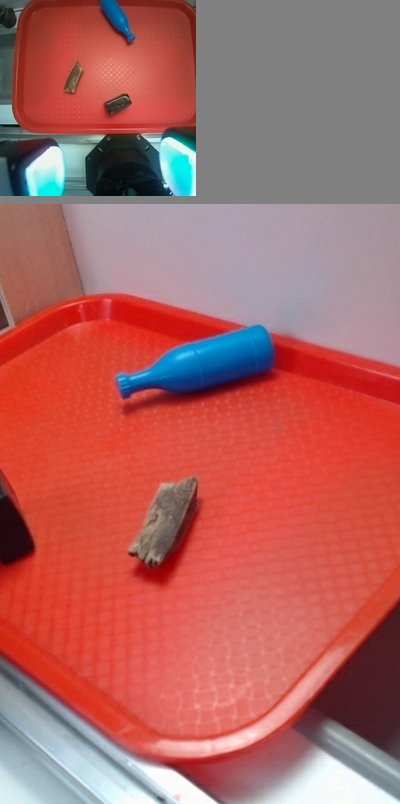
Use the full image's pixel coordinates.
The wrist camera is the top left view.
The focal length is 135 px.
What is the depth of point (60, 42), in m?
0.283
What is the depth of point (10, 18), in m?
0.267
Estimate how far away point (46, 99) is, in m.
0.275
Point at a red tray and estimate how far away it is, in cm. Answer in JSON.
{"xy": [111, 126], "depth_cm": 26.9}
